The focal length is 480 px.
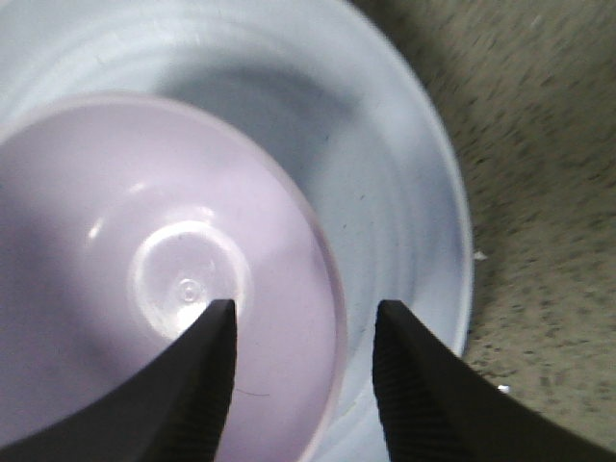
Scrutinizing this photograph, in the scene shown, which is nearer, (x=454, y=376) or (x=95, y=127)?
(x=454, y=376)

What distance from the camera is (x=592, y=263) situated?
0.594 ft

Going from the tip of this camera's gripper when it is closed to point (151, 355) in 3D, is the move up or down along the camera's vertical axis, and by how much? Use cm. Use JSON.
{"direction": "down", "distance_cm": 2.6}

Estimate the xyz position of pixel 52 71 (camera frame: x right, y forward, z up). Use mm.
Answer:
(-98, 185, 56)

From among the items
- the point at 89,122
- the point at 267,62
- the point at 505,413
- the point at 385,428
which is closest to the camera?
the point at 505,413

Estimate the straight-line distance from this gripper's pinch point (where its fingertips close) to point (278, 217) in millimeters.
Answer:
57

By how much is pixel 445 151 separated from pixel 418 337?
8.0cm

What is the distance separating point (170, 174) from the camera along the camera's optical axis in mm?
172

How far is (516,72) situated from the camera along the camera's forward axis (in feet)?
0.60

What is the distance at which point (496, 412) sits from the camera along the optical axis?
0.07 m

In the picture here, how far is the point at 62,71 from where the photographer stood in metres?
0.18

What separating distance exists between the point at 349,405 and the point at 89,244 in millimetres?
117

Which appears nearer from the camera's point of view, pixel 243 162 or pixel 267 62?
pixel 243 162

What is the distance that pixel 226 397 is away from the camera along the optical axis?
0.10 meters

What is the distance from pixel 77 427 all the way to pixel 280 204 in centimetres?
10.4

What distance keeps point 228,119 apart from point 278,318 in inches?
3.05

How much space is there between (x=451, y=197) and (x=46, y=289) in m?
0.15

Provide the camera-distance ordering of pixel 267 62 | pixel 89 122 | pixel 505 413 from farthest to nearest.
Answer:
pixel 267 62
pixel 89 122
pixel 505 413

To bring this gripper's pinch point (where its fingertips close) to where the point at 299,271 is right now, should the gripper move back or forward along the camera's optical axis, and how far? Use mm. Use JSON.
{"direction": "forward", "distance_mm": 56}

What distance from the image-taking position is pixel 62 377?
178mm

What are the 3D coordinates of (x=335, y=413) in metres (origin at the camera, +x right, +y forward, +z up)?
(0.010, 0.183, -0.075)

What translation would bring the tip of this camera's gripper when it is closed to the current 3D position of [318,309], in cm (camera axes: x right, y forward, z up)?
(0.4, 5.5, -0.4)

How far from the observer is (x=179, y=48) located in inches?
7.03

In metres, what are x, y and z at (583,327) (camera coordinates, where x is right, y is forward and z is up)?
(0.104, 0.182, -0.042)

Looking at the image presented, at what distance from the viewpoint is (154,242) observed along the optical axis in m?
0.19

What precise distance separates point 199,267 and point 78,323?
0.05 metres

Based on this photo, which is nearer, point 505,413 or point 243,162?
point 505,413
